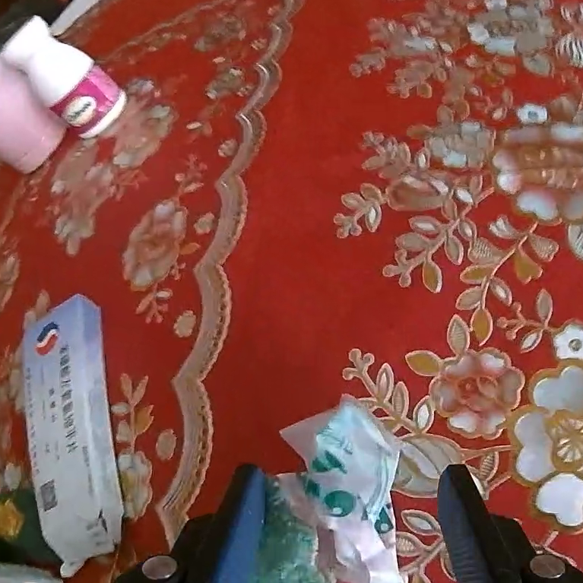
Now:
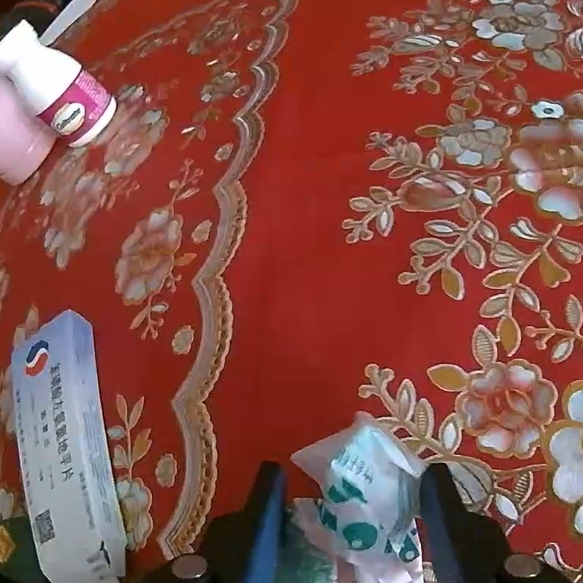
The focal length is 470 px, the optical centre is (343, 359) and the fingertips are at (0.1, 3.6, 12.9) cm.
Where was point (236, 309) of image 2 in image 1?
[234, 296]
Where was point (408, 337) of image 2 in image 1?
[389, 325]
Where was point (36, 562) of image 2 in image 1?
[38, 529]
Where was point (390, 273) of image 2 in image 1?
[375, 266]
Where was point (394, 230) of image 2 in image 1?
[381, 226]
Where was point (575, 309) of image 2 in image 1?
[546, 303]
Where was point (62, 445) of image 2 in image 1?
[68, 421]
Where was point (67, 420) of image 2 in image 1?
[73, 398]
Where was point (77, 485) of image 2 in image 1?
[81, 457]
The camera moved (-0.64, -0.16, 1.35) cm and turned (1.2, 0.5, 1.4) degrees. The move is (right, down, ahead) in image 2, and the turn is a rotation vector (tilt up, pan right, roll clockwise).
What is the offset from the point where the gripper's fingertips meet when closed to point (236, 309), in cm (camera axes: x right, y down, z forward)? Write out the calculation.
Match in image 1: (234, 296)
Lens distortion: small
Corrected for the turn = (234, 296) rotated by (-1.2, -0.5, -1.4) degrees = (229, 309)
Disparity in x = 229 - 236 = -7 px, too small to triangulate
Estimated depth ≈ 17.3 cm
Right of the camera = (x - centre x) * depth / focal length = (236 - 343) * 17.3 / 470 = -3.9 cm
Down from the camera = (y - centre y) * depth / focal length = (309 - 359) * 17.3 / 470 = -1.8 cm
From the fingertips = (right, down, depth) - fingertips = (-3.9, -1.8, 17.3) - (0.1, 3.6, 12.9) = (-4.0, -5.4, 4.4) cm
Between the fingers? no
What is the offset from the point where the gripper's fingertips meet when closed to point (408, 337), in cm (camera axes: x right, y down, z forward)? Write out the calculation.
Match in image 1: (389, 325)
Lens distortion: small
Corrected for the turn = (389, 325) rotated by (-1.2, -0.5, -1.4) degrees = (384, 334)
Disparity in x = 384 - 408 = -24 px
Pixels from centre = 384 - 343 = 41 px
Depth = (focal length * move right - pixels from centre * move ahead) / disparity = (470 * (-0.64) - 41 * 1.35) / (-24) = (-300.8 - 55.35) / (-24) = -356.15 / (-24) = 14.8 cm
Right of the camera = (x - centre x) * depth / focal length = (408 - 343) * 14.8 / 470 = 2.0 cm
Down from the camera = (y - centre y) * depth / focal length = (337 - 359) * 14.8 / 470 = -0.7 cm
From the fingertips = (right, down, depth) - fingertips = (2.0, -0.7, 14.8) - (0.1, 3.6, 12.9) = (1.9, -4.3, 1.9) cm
Between the fingers? no
